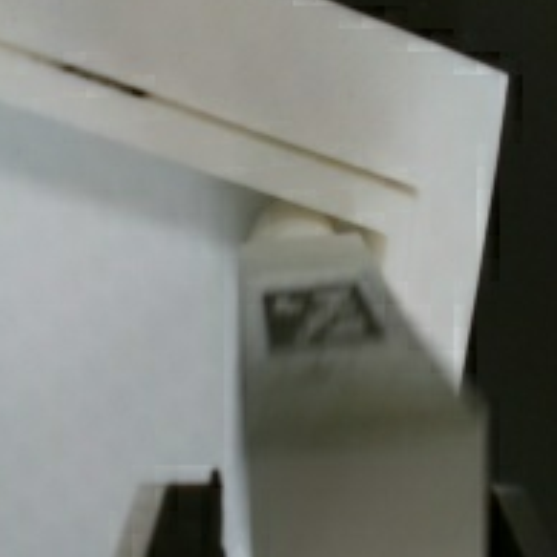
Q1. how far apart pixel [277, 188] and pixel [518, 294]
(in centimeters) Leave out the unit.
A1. 9.4

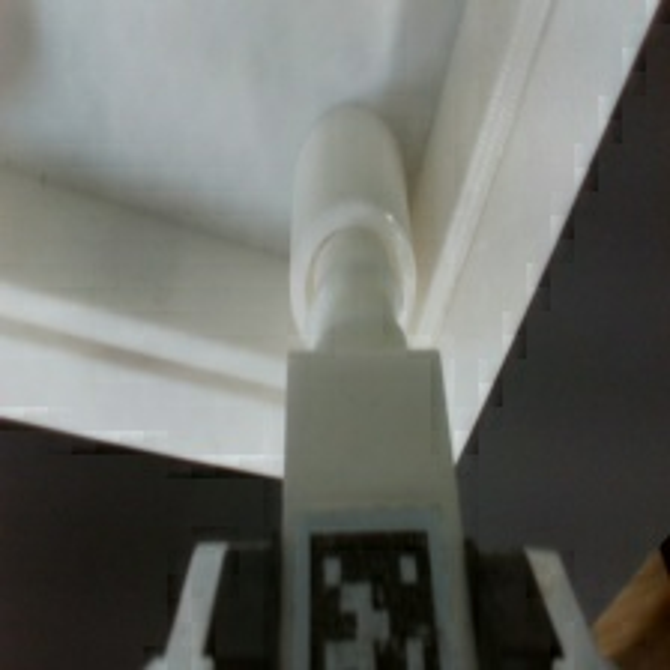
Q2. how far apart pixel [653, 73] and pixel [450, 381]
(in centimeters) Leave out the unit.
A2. 7.5

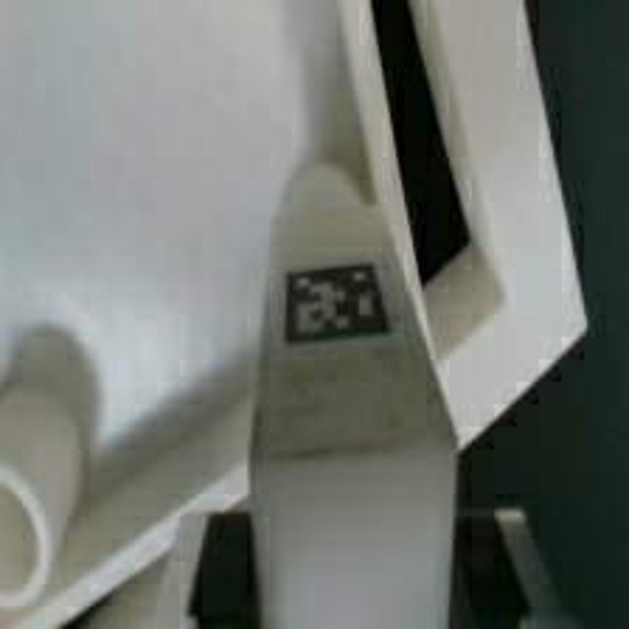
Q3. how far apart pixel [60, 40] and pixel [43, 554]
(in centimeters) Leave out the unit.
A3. 9.2

